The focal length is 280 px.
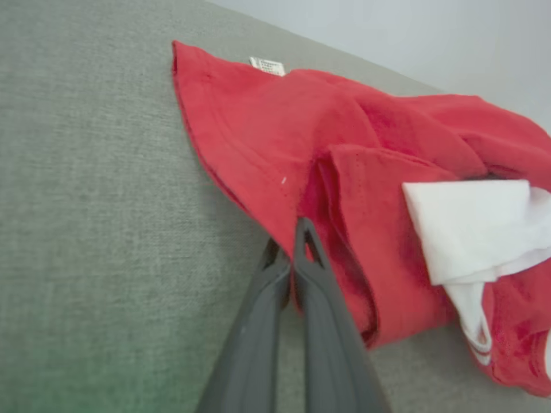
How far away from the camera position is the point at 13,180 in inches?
3.64

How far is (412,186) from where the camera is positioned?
121 mm

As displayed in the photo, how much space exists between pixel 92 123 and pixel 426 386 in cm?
17.7

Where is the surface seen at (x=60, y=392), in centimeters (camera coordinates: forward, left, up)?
(7.3, 5.5, -4.8)

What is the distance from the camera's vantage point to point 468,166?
0.146 m

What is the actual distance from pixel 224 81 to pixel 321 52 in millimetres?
165

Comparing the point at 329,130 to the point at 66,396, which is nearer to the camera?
the point at 66,396

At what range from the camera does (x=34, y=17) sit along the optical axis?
0.138m

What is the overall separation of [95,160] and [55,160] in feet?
0.040

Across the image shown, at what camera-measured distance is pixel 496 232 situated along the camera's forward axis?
12.1 cm

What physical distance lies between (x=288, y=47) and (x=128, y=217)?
213 mm

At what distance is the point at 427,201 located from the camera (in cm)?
11.8

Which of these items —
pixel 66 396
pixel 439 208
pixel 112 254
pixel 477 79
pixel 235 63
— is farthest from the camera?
pixel 477 79

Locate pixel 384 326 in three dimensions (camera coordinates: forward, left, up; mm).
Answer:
(99, -39, -43)

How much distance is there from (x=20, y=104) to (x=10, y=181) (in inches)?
1.46

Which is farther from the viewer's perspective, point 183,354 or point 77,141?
point 77,141

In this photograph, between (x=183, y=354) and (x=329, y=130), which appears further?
(x=329, y=130)

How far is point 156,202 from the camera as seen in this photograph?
10.8cm

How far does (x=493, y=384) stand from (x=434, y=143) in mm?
125

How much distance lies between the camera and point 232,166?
111 millimetres

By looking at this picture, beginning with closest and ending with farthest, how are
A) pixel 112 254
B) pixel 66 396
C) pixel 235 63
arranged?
pixel 66 396 < pixel 112 254 < pixel 235 63

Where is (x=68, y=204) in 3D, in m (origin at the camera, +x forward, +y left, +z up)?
(0.096, 0.070, 0.001)

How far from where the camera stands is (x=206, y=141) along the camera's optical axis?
0.124m
